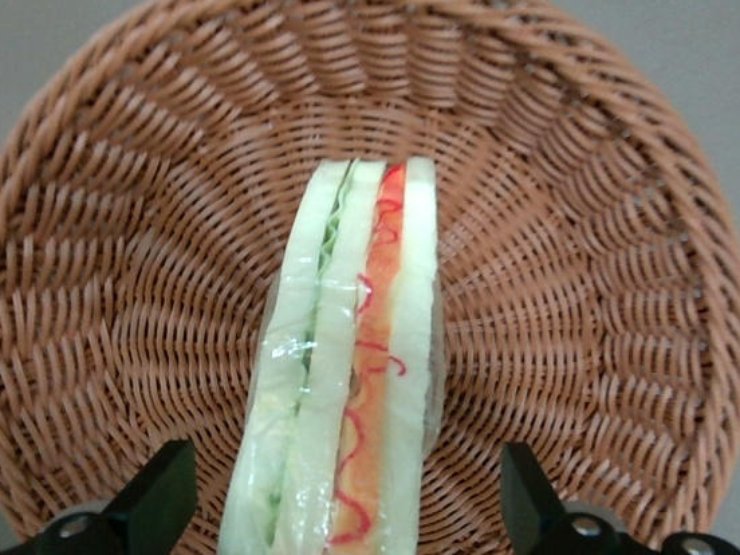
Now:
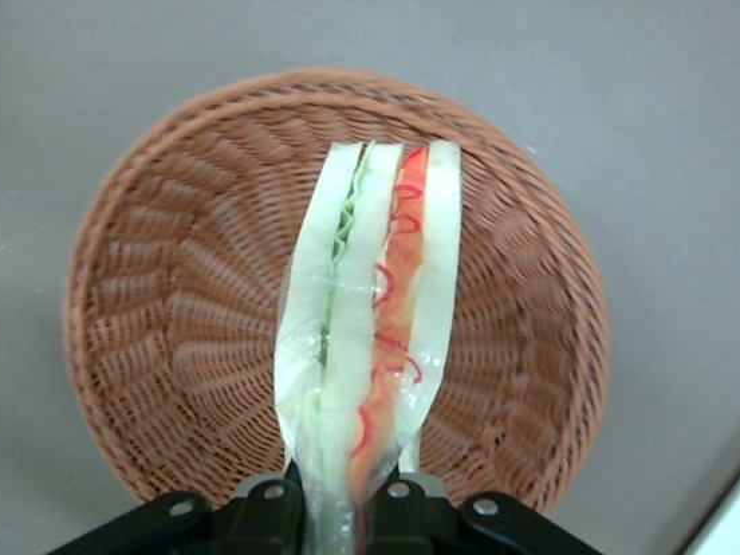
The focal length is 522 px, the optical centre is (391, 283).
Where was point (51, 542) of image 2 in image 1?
out of view
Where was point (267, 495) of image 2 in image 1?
on the gripper
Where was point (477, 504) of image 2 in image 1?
on the gripper
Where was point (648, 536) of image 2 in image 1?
out of view
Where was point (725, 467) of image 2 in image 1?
out of view
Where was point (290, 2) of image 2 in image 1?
out of view
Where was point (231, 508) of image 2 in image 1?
on the gripper
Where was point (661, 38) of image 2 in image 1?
out of view
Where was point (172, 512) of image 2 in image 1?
on the gripper
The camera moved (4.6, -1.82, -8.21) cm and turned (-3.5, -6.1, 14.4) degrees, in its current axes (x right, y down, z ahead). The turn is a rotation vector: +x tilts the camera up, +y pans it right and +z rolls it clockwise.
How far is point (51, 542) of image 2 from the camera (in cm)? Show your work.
In image 1: out of view, so can't triangulate
Depth by eye ≈ 38.6 cm
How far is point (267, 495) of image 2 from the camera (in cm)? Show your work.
In image 1: it moves with the camera, so can't triangulate
Depth by eye ≈ 11.5 cm
